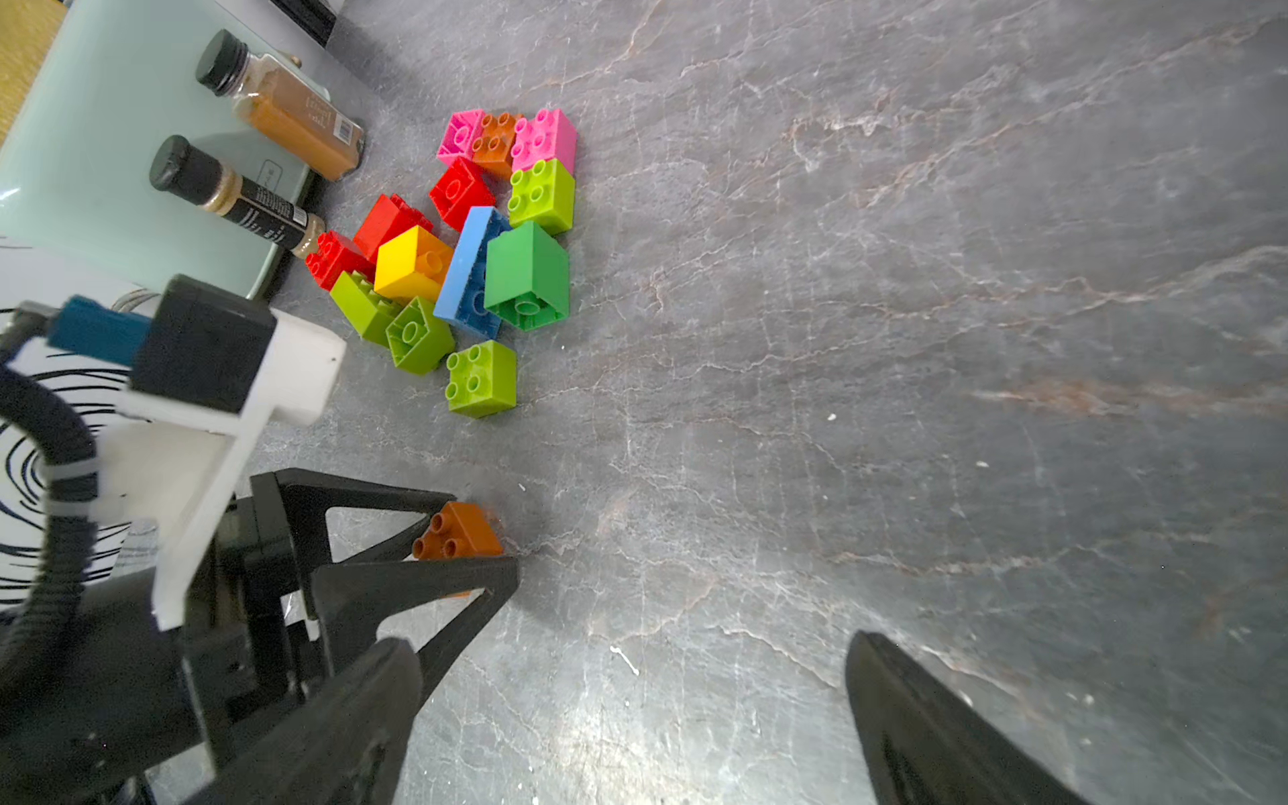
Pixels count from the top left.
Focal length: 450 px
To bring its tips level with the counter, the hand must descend 0.09 meters.
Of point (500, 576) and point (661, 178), point (661, 178) is lower.
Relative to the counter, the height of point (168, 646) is 0.12 meters.
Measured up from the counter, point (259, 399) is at 0.12 meters.
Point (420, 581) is 0.07 meters above the counter.
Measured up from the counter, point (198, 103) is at 0.10 meters.
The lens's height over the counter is 0.18 meters.
